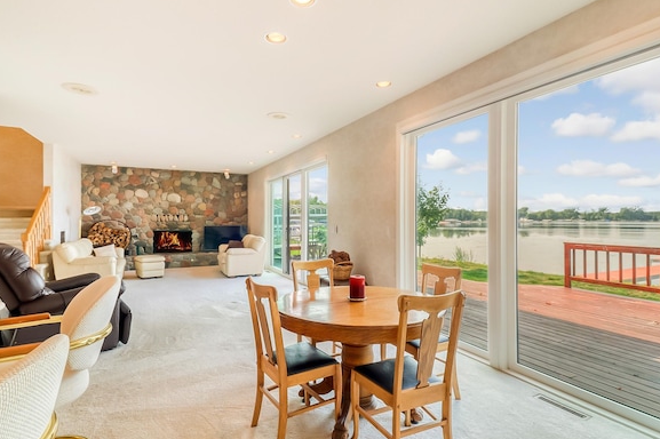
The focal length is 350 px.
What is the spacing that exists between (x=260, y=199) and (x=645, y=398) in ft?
26.8

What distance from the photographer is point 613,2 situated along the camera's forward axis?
7.05 feet

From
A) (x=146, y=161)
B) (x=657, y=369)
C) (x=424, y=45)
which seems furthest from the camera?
(x=146, y=161)

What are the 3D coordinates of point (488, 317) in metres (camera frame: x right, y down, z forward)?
(1.32, 0.81, 2.96)

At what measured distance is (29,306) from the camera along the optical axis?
2.83 m

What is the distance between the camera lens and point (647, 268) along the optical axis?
2.13 meters

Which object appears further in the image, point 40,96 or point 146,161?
point 146,161

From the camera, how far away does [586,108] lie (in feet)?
7.98

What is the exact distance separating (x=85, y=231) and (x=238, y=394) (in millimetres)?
8094

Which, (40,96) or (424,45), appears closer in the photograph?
(424,45)

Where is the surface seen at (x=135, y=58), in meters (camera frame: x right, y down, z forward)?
(-1.64, -1.36, 2.92)

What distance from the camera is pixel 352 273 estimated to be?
485 centimetres

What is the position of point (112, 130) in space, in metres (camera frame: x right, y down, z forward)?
(-3.34, -1.36, 5.33)

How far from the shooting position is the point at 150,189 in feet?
30.3

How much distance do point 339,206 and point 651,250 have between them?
3685mm

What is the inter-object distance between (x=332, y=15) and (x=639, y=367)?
3025 mm

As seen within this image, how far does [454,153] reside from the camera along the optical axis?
3.49 m

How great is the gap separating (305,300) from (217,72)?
7.44 ft

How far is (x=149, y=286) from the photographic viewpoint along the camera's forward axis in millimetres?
6530

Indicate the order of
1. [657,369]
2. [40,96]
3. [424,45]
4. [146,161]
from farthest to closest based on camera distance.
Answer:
1. [146,161]
2. [40,96]
3. [424,45]
4. [657,369]

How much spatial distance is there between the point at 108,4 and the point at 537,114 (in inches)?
121

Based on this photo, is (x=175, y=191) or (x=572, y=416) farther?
(x=175, y=191)

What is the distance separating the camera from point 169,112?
443 centimetres
